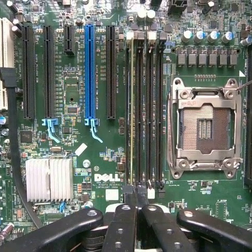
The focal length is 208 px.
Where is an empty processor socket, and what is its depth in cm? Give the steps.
Position in the image: (208, 126)
Edges: (167, 127), (241, 127)
Apparent size = 241 − 167 = 74 px
Physical size ≈ 7.8 cm
Distance = focal length × physical size ÷ apparent size = 208 × 7.8 ÷ 74 = 21.9 cm
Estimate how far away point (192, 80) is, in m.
0.214
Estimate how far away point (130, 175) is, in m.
0.214
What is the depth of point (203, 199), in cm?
22.1
